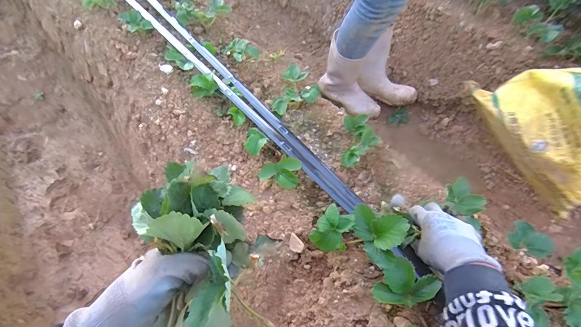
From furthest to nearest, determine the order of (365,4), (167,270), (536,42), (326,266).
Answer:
(536,42)
(365,4)
(326,266)
(167,270)

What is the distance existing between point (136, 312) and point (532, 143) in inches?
29.11

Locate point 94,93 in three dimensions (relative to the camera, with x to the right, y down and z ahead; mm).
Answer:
(-598, -215, 918)

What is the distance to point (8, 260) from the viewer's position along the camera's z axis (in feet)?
2.31

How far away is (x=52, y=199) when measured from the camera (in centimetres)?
85.2

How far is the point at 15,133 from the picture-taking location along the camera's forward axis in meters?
0.96

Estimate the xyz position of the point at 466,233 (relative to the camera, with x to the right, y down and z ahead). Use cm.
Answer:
(25.0, 9.9, 42.6)

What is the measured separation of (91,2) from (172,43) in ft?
0.90

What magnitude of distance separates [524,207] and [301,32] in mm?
1033

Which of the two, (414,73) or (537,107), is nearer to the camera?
(537,107)

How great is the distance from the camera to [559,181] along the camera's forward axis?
624 mm

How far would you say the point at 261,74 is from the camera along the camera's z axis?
0.75m

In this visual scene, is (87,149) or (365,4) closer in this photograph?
(365,4)

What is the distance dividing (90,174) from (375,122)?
36.36 inches

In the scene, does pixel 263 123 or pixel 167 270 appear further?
pixel 263 123

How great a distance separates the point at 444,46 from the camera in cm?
95.1

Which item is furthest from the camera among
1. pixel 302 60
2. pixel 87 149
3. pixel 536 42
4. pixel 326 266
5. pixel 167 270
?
pixel 302 60

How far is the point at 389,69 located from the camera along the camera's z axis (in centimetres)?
107.2

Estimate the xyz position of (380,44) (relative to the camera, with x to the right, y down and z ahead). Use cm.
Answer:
(28.5, -37.7, 95.2)

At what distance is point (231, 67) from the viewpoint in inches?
30.72

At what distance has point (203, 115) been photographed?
0.66 m

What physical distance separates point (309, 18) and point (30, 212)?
3.847 feet

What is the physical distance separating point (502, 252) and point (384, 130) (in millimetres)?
589
